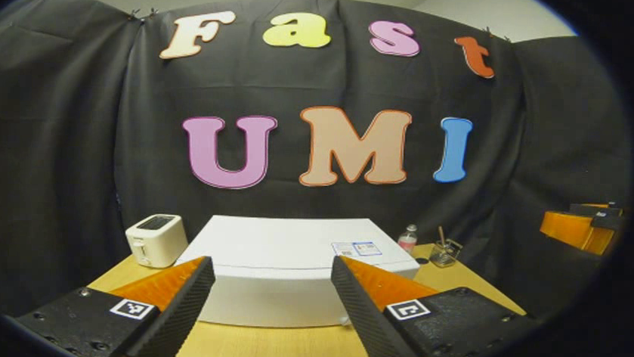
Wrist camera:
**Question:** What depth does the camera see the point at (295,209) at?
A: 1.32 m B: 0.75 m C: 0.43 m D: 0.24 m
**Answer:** B

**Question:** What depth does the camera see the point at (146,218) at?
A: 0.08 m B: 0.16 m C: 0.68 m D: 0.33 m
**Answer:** C

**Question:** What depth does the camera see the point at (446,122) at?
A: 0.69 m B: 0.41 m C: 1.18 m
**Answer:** A

